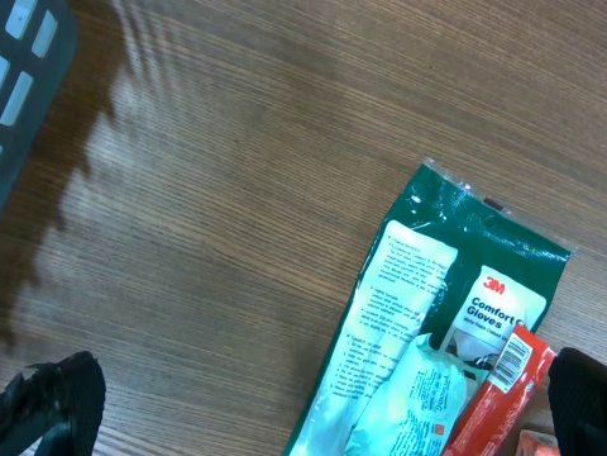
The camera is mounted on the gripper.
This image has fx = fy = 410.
Pixel <483, 428> and pixel <584, 332>: how much farther off is the second one? Measure in inches. Tell me briefly.
2.4 in, approximately.
what is distance of pixel <90, 123> to the camera
Measure in inches. Tell me briefly.
Somewhere near 10.2 in.
Distance of pixel <444, 333> from camera < 30 in? Yes or no?
Yes.
Which is at a greater distance from the camera, pixel <38, 20> or pixel <477, 177>? Tell me briefly.
Pixel <477, 177> sits farther back.
Pixel <138, 90> is less than 30 in from camera, true? Yes or no?
Yes.
